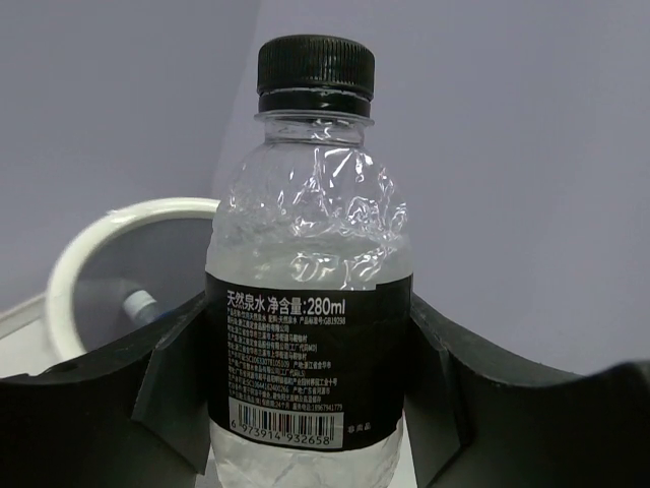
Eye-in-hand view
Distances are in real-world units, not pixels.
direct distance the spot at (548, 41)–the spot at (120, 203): 59.6cm
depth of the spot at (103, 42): 41.5cm
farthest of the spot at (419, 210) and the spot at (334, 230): the spot at (419, 210)
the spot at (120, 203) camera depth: 59.1cm
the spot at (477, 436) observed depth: 6.6cm
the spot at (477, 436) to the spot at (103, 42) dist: 50.3cm
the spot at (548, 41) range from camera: 42.8cm
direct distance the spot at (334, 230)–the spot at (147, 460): 6.3cm
